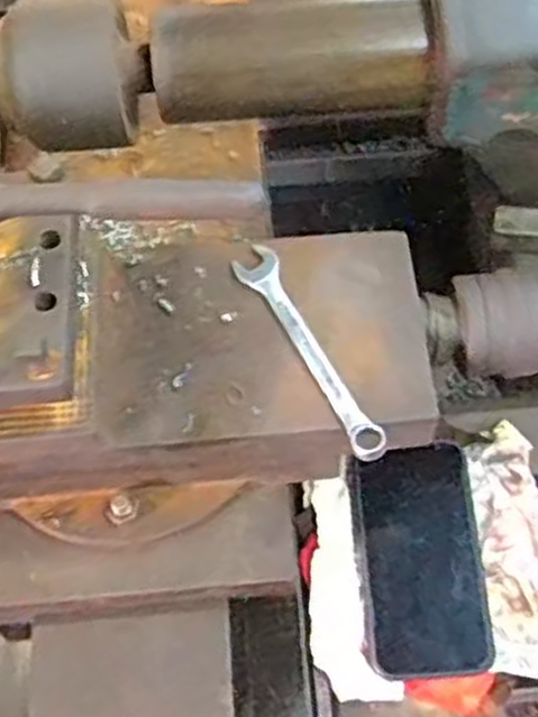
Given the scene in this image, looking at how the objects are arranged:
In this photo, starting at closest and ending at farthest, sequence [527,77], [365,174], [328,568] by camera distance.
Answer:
[527,77]
[328,568]
[365,174]

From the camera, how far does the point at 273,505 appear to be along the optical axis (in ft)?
1.982

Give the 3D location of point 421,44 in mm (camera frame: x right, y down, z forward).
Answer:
(96, -197, 557)

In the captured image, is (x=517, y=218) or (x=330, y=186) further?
(x=330, y=186)

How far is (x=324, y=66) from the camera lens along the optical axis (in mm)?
564

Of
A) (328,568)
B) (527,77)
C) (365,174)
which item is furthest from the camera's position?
(365,174)

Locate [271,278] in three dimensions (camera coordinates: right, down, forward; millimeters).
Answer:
(2, -50, 568)

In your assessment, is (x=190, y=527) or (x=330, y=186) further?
(x=330, y=186)

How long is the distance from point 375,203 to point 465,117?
255mm

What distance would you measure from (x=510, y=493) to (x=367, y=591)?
12.4 cm

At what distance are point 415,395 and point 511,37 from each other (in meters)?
0.223

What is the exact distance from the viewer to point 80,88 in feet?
1.820

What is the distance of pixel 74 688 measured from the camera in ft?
1.879

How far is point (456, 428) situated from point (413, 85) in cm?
25.5

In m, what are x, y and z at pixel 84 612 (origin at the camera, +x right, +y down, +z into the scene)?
(-0.116, 0.161, 0.581)

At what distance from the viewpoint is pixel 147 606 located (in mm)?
583

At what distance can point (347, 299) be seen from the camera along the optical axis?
1.830ft

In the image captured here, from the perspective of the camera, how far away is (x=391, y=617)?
60.2cm

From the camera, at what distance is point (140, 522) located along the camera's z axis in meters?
0.590

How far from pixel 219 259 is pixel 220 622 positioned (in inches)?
9.22

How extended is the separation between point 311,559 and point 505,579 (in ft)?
0.441

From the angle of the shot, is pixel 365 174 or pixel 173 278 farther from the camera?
pixel 365 174

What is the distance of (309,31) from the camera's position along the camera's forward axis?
555 mm
